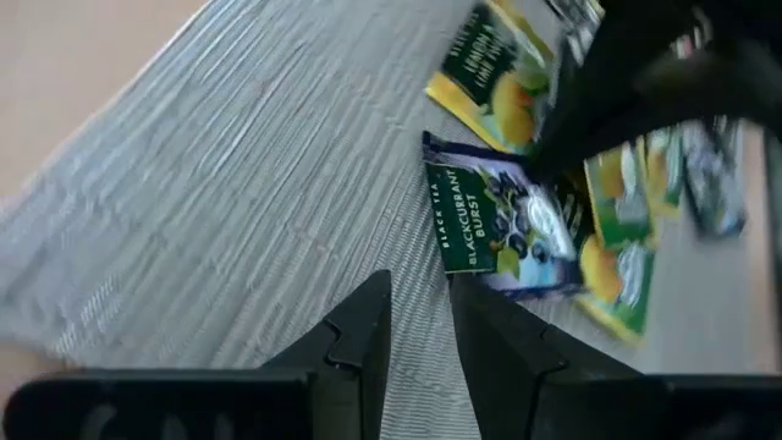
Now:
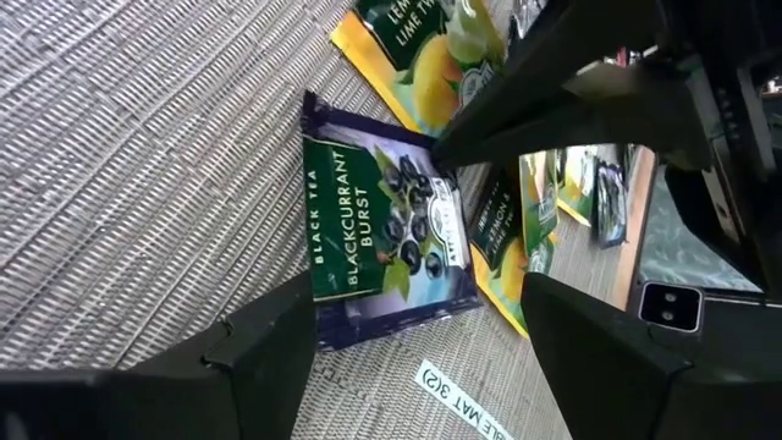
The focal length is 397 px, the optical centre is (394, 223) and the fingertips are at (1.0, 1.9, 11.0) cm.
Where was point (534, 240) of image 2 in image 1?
[614, 235]
